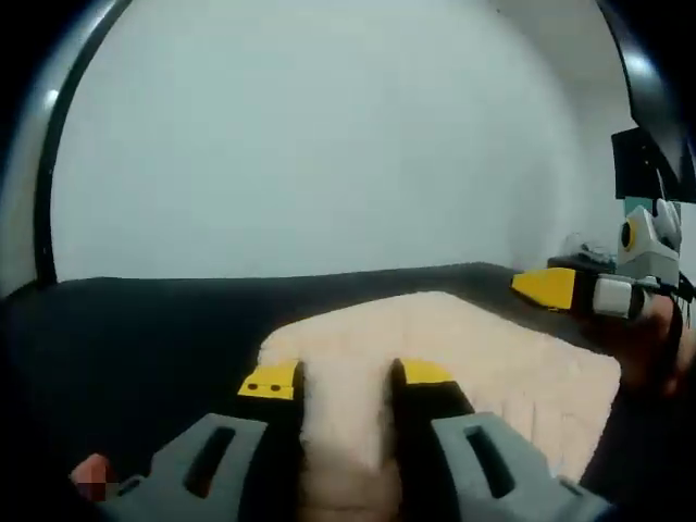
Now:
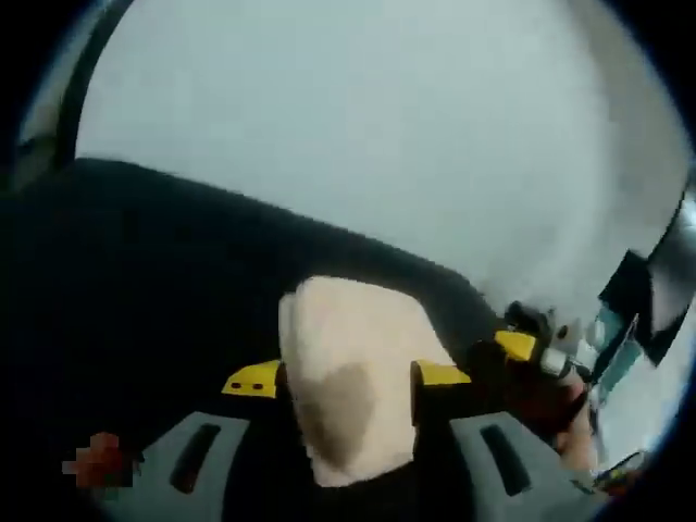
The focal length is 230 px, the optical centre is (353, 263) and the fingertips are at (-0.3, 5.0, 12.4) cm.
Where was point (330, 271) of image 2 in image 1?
[317, 311]
